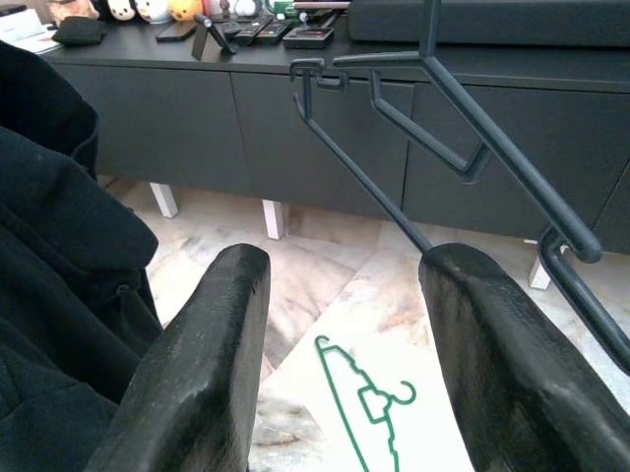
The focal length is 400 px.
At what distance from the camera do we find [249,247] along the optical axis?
0.098m

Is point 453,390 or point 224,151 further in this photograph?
point 224,151

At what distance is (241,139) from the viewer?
2.918 ft

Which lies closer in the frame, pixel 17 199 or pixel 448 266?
pixel 448 266

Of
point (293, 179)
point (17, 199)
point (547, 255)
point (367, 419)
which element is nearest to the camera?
point (547, 255)

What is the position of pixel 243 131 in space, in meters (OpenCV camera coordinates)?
(-0.165, -0.228, 0.875)

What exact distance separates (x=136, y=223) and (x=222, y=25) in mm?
914

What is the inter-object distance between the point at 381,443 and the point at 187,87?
816 mm

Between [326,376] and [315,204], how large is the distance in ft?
1.263

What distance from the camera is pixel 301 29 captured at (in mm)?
883

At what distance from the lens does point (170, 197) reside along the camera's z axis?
1236 millimetres

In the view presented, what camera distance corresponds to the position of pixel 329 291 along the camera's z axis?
1.026 meters

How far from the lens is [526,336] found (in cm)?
6.2

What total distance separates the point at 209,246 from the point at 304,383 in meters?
0.516

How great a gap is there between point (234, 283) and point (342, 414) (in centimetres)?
79.9

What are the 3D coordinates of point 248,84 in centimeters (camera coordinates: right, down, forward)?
(-14.1, -30.4, 80.1)

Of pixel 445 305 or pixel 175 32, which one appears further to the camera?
pixel 175 32

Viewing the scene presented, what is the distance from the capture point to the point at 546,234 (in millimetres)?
118

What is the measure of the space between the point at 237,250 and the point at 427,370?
0.844 meters

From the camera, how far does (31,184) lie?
7.69 inches

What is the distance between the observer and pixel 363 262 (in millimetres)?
1092

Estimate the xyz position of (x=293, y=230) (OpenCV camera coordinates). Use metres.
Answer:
(-0.075, -0.015, 1.204)

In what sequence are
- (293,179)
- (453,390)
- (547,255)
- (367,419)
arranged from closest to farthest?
(453,390), (547,255), (367,419), (293,179)
